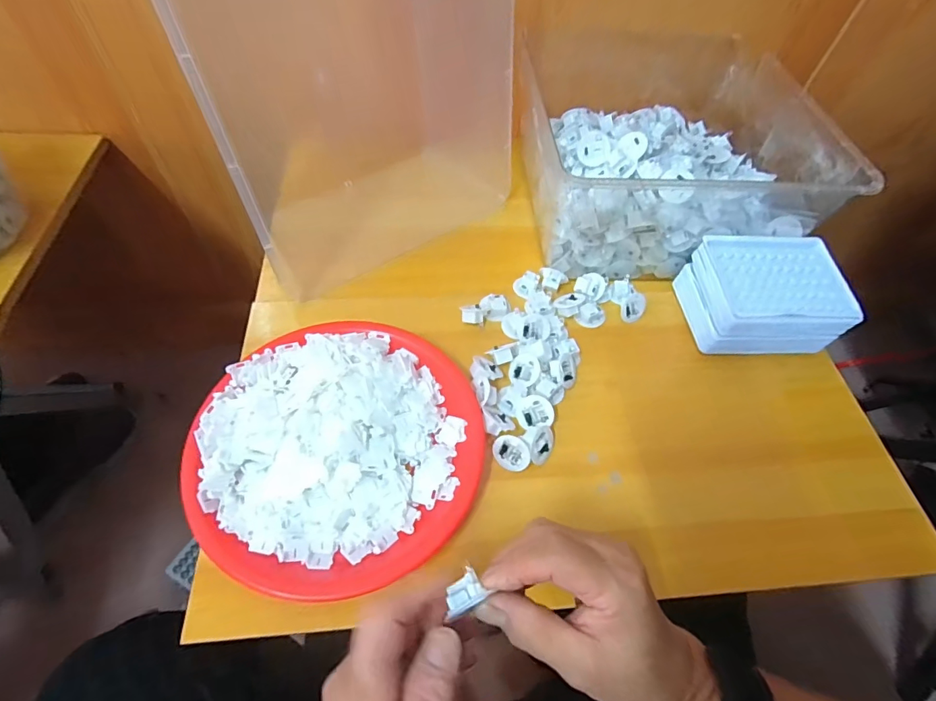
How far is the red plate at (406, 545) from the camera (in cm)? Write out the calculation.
Edges: (179, 467), (485, 467)
True span ≈ 25.0 cm
Apparent span = 485 - 179 = 306 px
Focal length ≈ 470 px
Depth = focal length * true span / apparent span = 470 * 25.0 / 306 = 38.4 cm
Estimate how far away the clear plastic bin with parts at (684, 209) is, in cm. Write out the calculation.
Edges: (525, 170), (880, 170)
True span ≈ 41.3 cm
Apparent span = 880 - 525 = 355 px
Depth = focal length * true span / apparent span = 470 * 41.3 / 355 = 54.7 cm
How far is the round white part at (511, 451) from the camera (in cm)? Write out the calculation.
Edges: (492, 453), (530, 453)
True span ≈ 3.2 cm
Apparent span = 530 - 492 = 38 px
Depth = focal length * true span / apparent span = 470 * 3.2 / 38 = 39.6 cm
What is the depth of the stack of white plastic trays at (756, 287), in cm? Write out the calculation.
Edges: (676, 296), (855, 296)
True span ≈ 18.3 cm
Apparent span = 855 - 676 = 179 px
Depth = focal length * true span / apparent span = 470 * 18.3 / 179 = 48.1 cm
